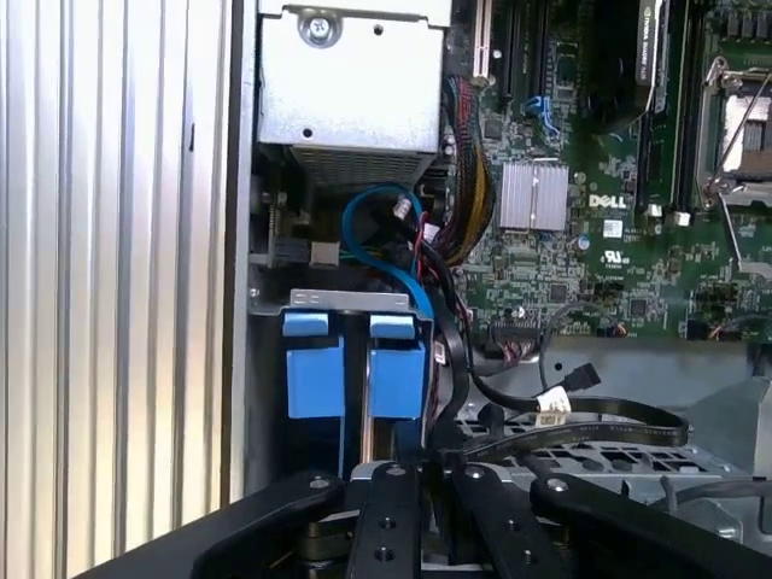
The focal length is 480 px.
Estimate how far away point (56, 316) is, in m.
0.319
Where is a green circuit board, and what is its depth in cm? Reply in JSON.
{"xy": [660, 274], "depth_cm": 32.7}
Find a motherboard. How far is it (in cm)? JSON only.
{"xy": [639, 244], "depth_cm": 32.4}
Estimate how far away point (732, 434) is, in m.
0.268
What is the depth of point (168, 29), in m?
0.315
